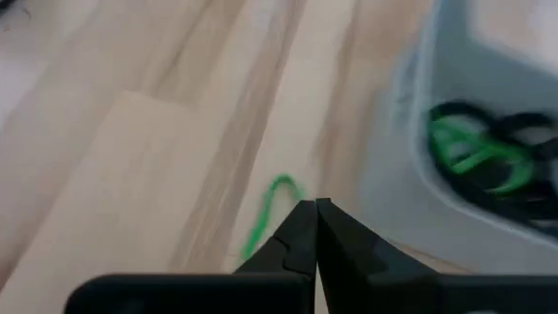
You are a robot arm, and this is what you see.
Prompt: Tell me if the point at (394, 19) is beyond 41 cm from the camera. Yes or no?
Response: no

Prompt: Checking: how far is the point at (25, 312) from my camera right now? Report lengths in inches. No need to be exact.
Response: 6 in

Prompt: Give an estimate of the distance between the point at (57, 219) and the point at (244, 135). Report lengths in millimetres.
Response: 110 mm

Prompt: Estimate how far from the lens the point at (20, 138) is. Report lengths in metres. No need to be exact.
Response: 0.17 m

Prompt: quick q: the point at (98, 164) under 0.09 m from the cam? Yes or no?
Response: no

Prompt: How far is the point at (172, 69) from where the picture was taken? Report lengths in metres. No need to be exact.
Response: 0.21 m

